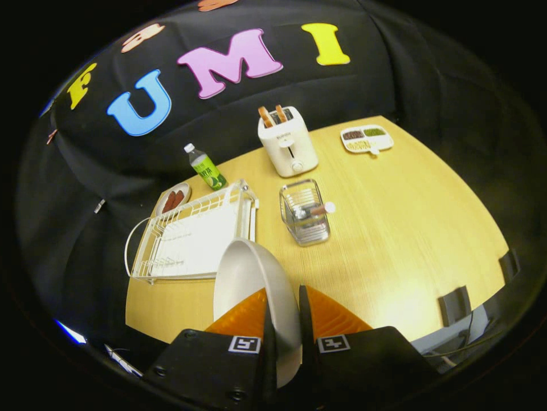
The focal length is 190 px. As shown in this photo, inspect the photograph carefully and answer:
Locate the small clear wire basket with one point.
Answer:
[305,214]

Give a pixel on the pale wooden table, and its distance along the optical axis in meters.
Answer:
(405,240), 0.259 meters

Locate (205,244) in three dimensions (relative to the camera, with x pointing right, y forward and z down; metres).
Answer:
(-0.177, 0.451, 0.111)

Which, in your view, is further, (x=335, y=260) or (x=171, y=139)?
(x=171, y=139)

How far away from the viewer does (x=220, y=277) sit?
22.8cm

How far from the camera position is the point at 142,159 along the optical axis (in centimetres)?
71.8

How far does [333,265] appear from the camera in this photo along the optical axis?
0.293 metres

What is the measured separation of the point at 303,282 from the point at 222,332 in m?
0.248

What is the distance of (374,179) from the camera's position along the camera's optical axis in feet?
1.239

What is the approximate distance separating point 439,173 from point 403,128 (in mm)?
633

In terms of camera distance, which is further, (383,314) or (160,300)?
(160,300)

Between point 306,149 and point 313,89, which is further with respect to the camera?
point 313,89

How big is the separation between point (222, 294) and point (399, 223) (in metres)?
0.324

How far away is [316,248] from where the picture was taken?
0.332 meters

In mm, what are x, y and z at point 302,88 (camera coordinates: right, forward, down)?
(102, 594, -535)

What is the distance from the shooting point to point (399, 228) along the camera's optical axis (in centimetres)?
28.0

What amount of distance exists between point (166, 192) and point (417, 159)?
100.7cm

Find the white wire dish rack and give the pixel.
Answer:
(194, 233)

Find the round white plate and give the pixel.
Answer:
[247, 280]

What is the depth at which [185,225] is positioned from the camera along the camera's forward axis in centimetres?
54.4

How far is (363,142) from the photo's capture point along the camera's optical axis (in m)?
0.457
